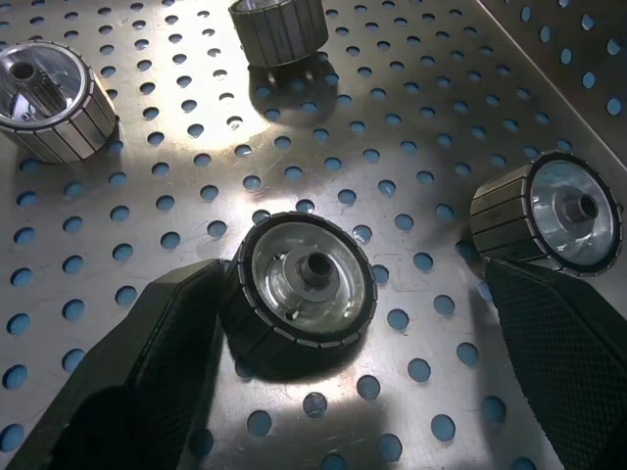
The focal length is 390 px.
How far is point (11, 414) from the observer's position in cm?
9.7

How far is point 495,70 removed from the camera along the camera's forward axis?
0.17 metres

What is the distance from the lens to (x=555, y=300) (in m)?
0.07

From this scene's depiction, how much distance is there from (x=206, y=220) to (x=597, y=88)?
156 mm

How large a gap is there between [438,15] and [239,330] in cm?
18.0

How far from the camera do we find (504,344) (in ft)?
0.36

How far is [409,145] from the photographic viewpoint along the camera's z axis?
14.5 cm

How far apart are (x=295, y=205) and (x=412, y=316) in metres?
0.05

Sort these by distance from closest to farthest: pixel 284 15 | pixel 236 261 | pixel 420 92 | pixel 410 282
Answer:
pixel 236 261, pixel 410 282, pixel 284 15, pixel 420 92

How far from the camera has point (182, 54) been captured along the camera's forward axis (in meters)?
0.17

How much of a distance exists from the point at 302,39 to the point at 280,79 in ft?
0.06

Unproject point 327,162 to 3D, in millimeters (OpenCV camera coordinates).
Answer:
(5, -28, 140)

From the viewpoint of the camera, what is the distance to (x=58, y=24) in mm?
172

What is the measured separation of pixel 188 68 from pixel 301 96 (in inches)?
1.99

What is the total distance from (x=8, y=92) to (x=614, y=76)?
211mm

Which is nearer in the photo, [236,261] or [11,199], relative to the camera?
[236,261]

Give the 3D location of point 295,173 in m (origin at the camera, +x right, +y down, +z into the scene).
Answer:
(-0.006, -0.023, 0.136)

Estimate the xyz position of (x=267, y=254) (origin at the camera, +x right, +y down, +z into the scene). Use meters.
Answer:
(-0.011, 0.004, 0.095)

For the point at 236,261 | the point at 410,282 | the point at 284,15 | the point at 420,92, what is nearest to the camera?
the point at 236,261

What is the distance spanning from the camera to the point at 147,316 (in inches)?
2.84

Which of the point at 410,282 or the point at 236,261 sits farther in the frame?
the point at 410,282

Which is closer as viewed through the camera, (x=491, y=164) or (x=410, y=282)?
(x=410, y=282)

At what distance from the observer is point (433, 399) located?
0.334 ft
